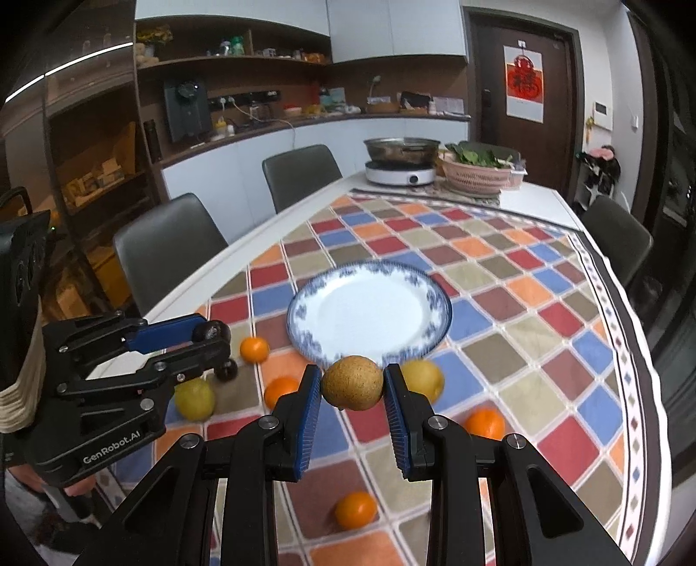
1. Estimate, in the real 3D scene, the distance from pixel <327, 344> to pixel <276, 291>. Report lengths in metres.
Roughly 0.155 m in a straight line.
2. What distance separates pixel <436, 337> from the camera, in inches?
The camera is 11.8 in from pixel <436, 337>.
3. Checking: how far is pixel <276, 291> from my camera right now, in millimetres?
423 mm, roughly.
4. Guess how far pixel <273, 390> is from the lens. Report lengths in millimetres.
It's about 241 mm away.
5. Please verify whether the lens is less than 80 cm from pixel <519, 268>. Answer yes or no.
Yes
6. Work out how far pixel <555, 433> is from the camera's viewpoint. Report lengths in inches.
Pixel <555, 433> sits about 7.6 in away.
